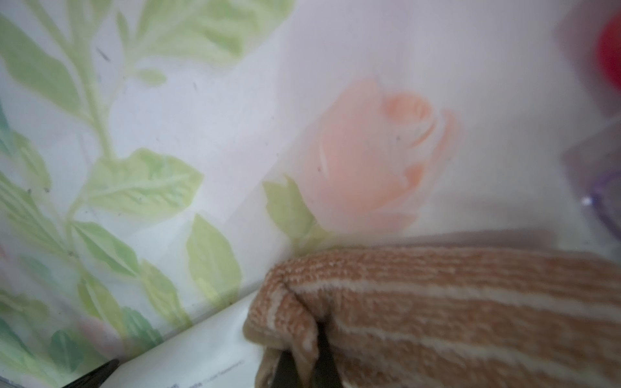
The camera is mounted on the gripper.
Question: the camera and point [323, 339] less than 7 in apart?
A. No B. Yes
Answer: B

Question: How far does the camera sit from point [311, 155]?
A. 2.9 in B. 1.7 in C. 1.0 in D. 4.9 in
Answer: A

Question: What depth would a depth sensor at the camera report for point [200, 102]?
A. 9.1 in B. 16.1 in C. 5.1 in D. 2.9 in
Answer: D

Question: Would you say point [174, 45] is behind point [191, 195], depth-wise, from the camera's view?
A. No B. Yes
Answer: A

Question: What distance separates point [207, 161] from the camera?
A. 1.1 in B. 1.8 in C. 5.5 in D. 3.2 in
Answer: D

